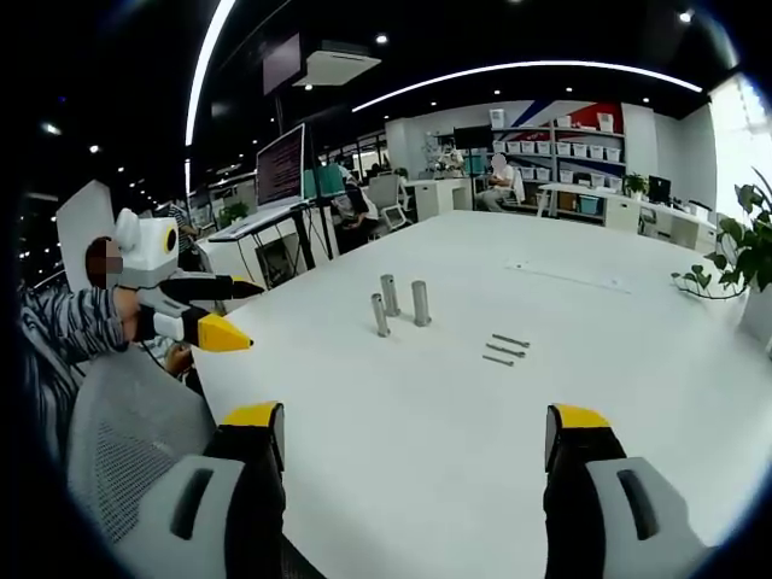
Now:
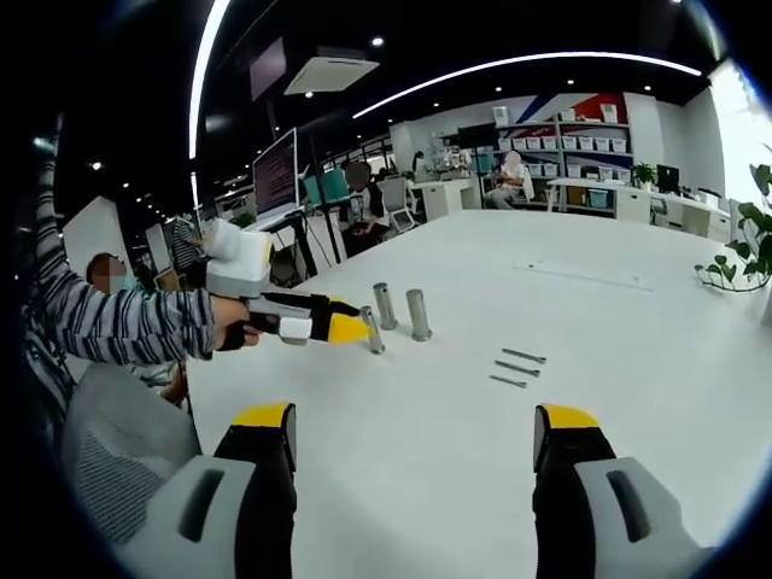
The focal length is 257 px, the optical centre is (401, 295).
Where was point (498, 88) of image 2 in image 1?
[497, 91]
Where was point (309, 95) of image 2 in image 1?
[308, 88]
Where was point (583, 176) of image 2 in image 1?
[574, 182]
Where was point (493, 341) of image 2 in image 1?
[485, 327]
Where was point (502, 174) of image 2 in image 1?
[493, 175]
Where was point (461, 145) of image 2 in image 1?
[456, 145]
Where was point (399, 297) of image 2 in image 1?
[405, 287]
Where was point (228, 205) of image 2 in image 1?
[219, 194]
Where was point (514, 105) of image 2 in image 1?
[511, 109]
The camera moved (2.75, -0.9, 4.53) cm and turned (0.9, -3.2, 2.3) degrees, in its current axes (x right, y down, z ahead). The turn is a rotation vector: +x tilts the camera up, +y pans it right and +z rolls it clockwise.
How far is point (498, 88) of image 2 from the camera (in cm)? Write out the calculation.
Same point in image 1: (497, 91)
Lens distortion: too large to triangulate
Depth by eye: about 380.5 cm
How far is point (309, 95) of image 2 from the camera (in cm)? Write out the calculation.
Same point in image 1: (308, 88)
Lens distortion: too large to triangulate
Depth by eye: about 308.5 cm
